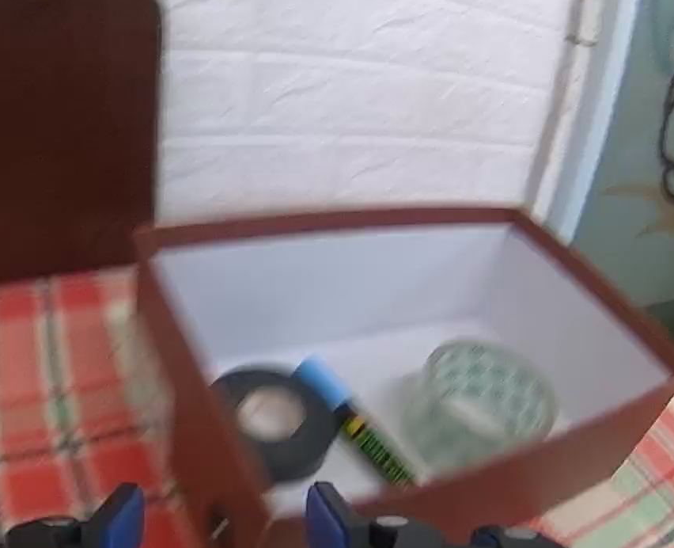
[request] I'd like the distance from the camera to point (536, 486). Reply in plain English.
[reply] The camera is 26.9 cm from point (536, 486).
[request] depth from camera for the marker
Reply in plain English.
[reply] The depth is 34.8 cm.
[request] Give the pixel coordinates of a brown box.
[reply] (397, 503)
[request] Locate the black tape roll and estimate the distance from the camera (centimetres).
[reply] (278, 420), 33.0 cm
